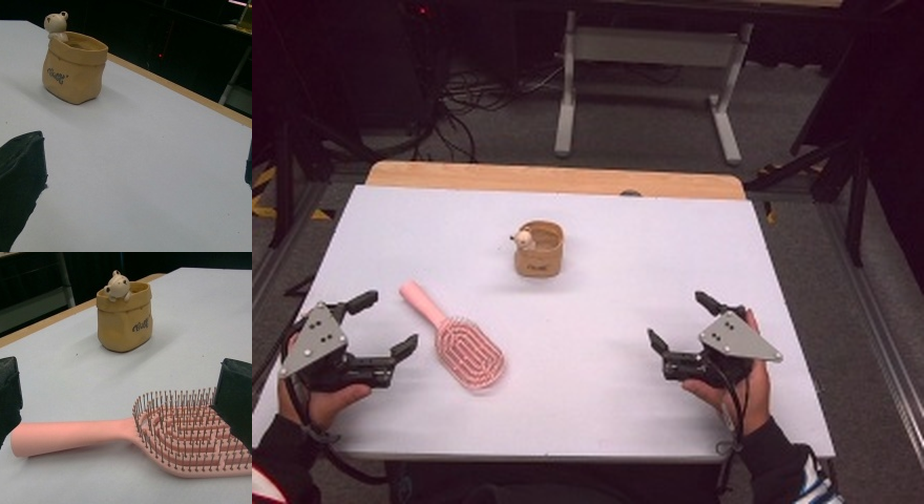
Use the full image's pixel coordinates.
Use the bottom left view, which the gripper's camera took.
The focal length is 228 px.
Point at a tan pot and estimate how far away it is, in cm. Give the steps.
Pixel: (124, 317)
Edges: (123, 275), (125, 350)
Size in the image = √((125 - 123)² + (350 - 275)²) = 75 px
Actual size ≈ 9.8 cm
Distance from the camera = focal length · actual size / size in the image = 228 · 9.8 / 75 = 29.8 cm
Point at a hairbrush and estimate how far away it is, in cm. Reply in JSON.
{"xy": [153, 436], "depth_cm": 18.1}
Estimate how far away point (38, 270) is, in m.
1.74
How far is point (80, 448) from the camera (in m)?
0.20
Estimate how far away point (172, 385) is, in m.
0.25
